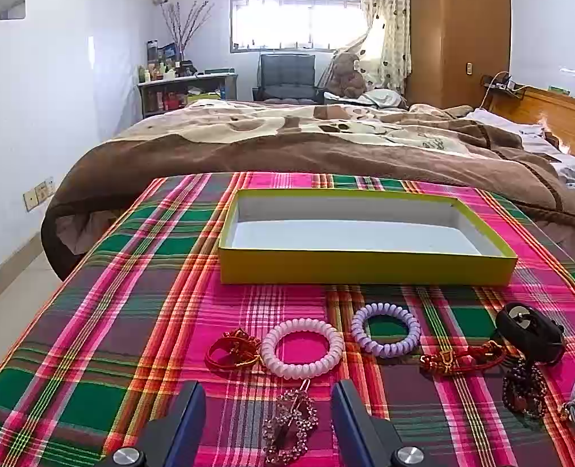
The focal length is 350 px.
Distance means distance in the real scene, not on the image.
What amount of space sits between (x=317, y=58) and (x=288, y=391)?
120.62 inches

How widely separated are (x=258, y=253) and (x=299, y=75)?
2.821 m

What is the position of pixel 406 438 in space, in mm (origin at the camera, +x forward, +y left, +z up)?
(160, -68, -109)

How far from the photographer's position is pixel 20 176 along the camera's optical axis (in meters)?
1.286

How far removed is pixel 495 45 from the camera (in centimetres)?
190.8

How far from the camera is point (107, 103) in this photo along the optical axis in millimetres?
2058

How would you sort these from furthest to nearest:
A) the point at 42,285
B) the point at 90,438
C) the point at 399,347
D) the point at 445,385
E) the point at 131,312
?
1. the point at 42,285
2. the point at 131,312
3. the point at 399,347
4. the point at 445,385
5. the point at 90,438

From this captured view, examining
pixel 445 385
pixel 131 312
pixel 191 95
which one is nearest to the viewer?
pixel 445 385

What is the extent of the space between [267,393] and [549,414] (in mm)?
195

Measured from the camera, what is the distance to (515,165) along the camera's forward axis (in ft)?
3.280

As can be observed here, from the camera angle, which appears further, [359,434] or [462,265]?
[462,265]

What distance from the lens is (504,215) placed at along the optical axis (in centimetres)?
46.8

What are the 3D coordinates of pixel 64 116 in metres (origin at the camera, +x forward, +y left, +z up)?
(1.598, 1.216, 0.718)

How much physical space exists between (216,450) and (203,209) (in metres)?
0.327

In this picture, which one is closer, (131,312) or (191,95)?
(131,312)

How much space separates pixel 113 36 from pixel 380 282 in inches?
103.13

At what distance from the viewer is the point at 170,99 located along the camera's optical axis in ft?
8.690

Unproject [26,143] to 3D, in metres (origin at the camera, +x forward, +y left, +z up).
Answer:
(1.312, 1.232, 0.505)

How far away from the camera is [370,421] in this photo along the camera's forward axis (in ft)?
0.278

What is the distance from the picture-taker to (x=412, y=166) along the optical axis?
0.902 metres

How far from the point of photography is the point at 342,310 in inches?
10.30

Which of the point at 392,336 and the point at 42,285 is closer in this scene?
the point at 392,336

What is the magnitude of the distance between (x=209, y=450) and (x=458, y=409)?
149 millimetres
